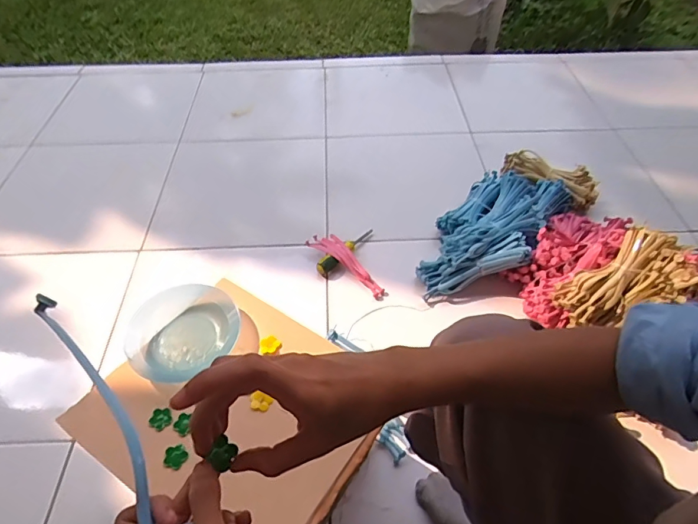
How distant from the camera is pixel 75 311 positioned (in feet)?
2.89

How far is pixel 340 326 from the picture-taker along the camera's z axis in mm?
831

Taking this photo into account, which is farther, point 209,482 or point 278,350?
point 278,350

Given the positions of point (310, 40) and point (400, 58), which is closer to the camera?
point (400, 58)

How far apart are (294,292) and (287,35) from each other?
156.9 cm

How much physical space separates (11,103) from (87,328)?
35.87 inches

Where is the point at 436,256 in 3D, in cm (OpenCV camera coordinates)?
(17.5, -1.0, 91.4)

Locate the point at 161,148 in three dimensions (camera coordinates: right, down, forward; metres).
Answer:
(-0.478, -0.290, 1.162)

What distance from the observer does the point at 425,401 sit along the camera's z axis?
0.994ft

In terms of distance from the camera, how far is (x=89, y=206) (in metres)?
1.17

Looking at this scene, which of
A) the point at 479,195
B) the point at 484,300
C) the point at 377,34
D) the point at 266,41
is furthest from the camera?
the point at 377,34

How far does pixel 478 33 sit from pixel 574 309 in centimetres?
141.0

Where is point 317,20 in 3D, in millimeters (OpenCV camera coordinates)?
(-153, -1158, 2187)

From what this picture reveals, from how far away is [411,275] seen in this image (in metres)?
0.92

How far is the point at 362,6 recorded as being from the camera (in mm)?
2294

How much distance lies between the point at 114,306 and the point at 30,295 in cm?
16.8

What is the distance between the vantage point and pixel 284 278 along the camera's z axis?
0.91m

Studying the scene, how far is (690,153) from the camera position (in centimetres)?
114.8

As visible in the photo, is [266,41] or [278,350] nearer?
[278,350]

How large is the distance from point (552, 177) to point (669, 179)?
0.31m

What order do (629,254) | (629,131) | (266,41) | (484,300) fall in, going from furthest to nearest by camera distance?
(266,41) → (629,131) → (484,300) → (629,254)

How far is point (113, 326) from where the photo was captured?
0.87 metres

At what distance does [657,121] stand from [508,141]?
379mm
